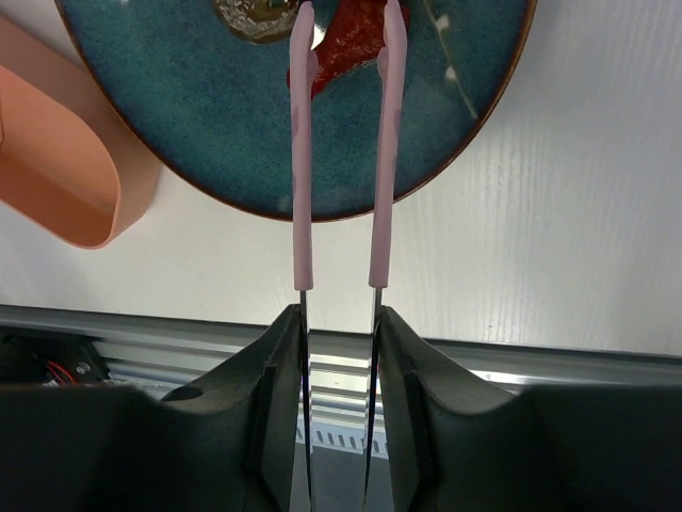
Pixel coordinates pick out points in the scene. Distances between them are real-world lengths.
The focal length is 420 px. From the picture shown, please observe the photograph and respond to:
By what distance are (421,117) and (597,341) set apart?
176mm

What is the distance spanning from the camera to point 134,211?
0.266 meters

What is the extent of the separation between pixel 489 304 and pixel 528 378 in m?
0.061

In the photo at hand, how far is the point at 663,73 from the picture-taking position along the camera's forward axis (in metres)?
0.169

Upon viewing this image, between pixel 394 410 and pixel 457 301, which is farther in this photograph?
pixel 457 301

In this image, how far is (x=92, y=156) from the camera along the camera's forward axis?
279mm

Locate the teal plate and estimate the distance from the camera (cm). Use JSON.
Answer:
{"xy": [214, 117], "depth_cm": 22.4}

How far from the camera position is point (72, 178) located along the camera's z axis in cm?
29.5

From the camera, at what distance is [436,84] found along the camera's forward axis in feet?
0.588

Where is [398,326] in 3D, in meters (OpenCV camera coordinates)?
(0.015, 0.019, 0.120)

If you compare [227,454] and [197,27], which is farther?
[197,27]

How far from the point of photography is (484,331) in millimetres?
272

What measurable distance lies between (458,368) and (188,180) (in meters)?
0.195

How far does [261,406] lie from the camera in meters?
0.074

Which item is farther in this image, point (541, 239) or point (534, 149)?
point (541, 239)

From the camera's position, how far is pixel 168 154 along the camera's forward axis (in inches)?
9.07

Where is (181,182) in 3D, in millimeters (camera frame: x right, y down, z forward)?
(-108, -51, 275)

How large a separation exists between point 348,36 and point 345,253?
132 millimetres
